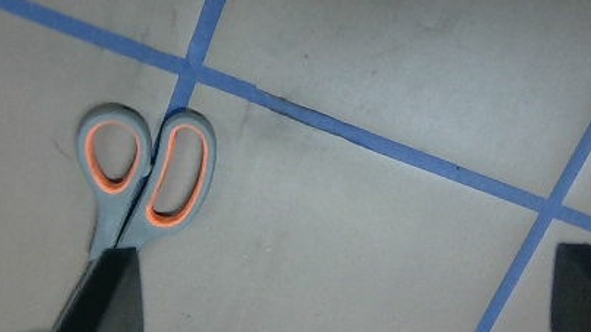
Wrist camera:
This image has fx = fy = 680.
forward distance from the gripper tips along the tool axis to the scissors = 0.245 m
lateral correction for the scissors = left
